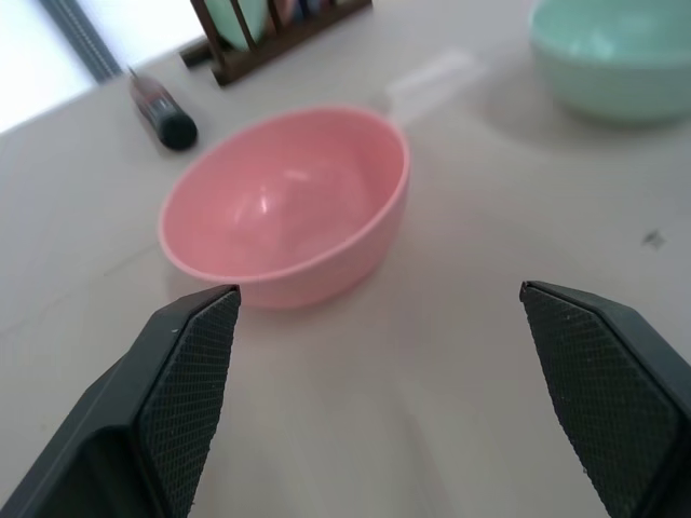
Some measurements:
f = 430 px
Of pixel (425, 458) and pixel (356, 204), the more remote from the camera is pixel (356, 204).
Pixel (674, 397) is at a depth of six centimetres.
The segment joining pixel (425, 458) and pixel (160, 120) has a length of thirty-seven centimetres.
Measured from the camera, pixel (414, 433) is eighteen centimetres away.
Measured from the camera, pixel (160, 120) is thirty-nine centimetres away.
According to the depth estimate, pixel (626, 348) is seven centimetres from the camera.
